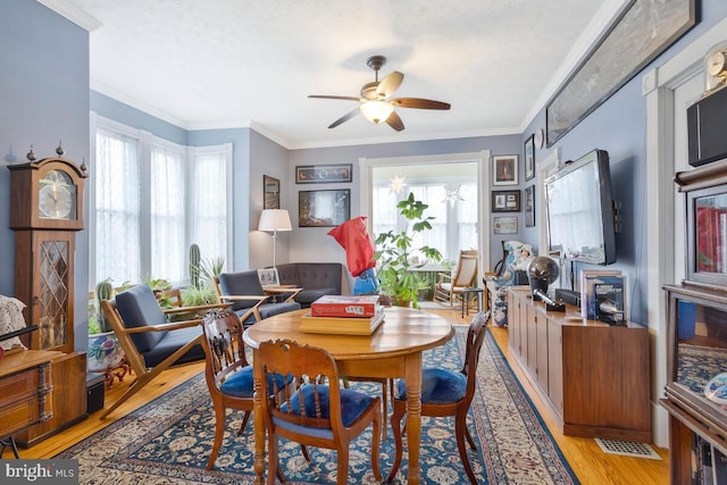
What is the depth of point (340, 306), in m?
1.63
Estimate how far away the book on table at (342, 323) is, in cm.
161.0
